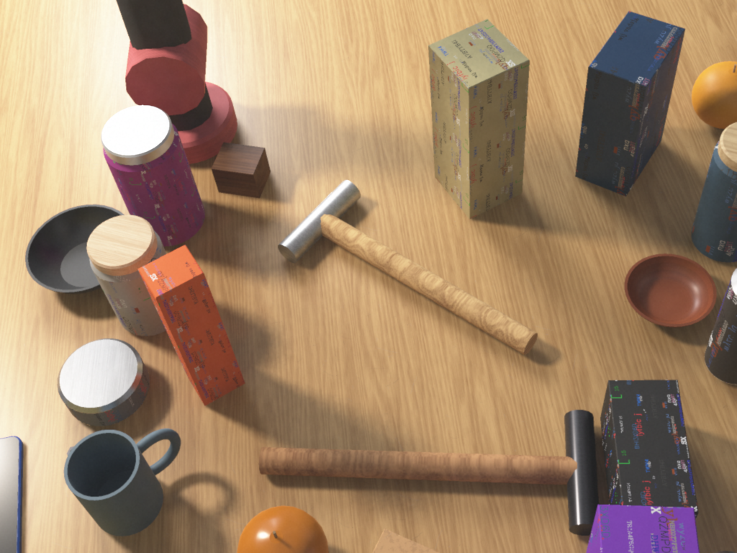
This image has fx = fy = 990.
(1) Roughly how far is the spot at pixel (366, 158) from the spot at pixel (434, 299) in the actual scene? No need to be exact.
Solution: 23 centimetres
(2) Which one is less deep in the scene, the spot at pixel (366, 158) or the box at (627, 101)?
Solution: The box at (627, 101)
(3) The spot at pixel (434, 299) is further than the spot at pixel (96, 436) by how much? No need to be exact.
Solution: 13 centimetres
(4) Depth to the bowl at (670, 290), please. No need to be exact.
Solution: 101 centimetres
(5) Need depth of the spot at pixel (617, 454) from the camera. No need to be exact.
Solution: 83 centimetres
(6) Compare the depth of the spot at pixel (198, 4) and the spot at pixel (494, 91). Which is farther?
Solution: The spot at pixel (198, 4)
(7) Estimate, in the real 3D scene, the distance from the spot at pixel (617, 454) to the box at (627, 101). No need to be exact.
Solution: 36 centimetres
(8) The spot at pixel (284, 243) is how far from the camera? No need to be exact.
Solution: 106 centimetres
